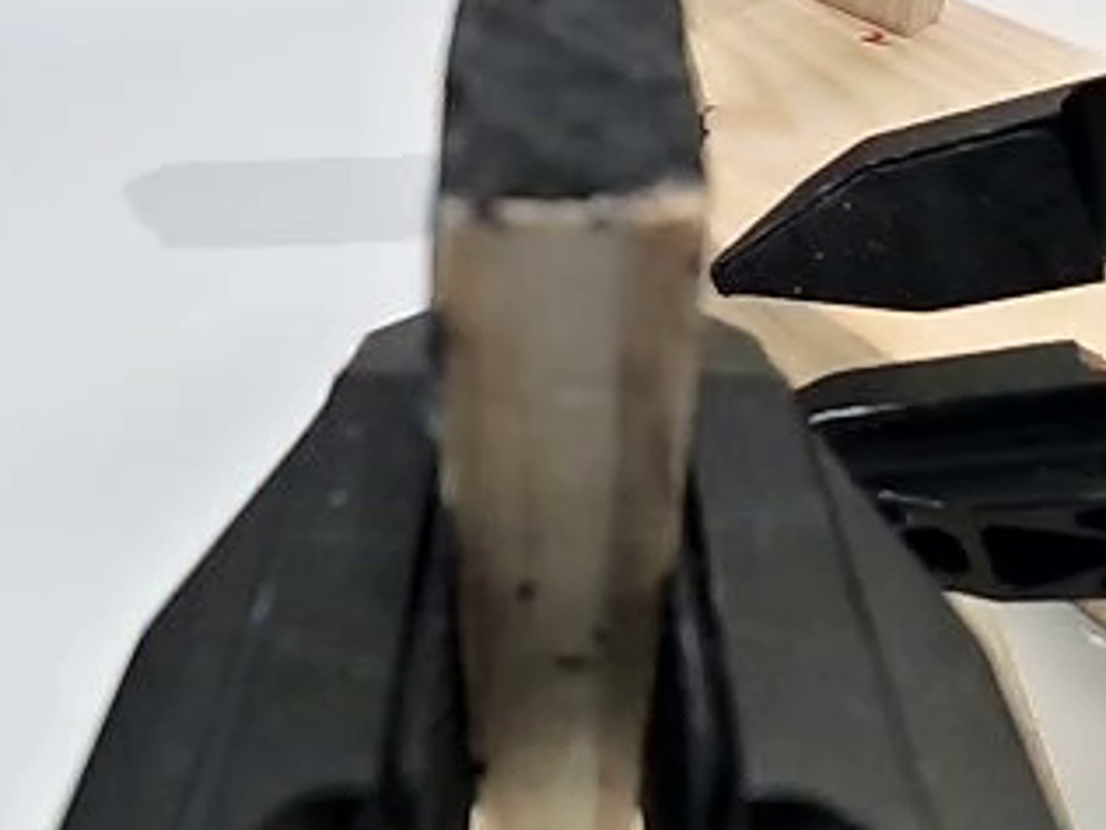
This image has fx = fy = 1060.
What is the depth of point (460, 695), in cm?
6.7
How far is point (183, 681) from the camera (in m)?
0.059
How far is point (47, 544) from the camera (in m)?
0.214
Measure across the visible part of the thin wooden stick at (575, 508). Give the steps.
Real size ≈ 1.3 cm
Endpoints: (446, 500), (680, 516)
Apparent size = sqrt((680 - 446)^2 + (516 - 500)^2) = 235 px
